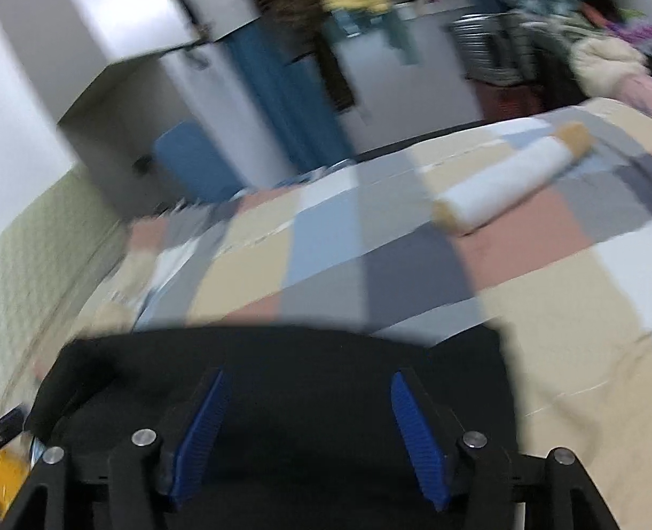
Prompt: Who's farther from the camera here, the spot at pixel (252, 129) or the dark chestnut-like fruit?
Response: Not in view.

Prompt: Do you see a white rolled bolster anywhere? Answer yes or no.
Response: Yes.

